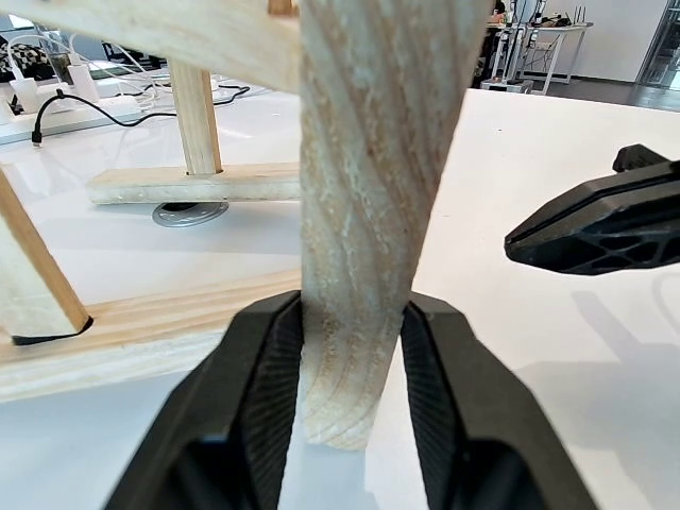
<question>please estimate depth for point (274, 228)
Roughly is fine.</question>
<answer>The camera sees point (274, 228) at a depth of 252 mm.</answer>
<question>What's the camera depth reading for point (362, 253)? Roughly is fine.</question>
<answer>The distance from the camera to point (362, 253) comes out to 77 mm.</answer>
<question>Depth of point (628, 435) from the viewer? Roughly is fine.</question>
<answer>Relative to the camera, point (628, 435) sits at a depth of 124 mm.</answer>
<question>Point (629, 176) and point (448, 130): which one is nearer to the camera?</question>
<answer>Looking at point (629, 176) and point (448, 130), what sits nearer the lens is point (448, 130).</answer>
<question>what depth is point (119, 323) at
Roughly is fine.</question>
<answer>The camera is separated from point (119, 323) by 129 mm.</answer>
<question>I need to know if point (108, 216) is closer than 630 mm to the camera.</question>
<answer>yes</answer>
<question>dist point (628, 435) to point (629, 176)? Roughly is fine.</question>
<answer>Point (629, 176) lies at a distance from point (628, 435) of about 98 mm.</answer>
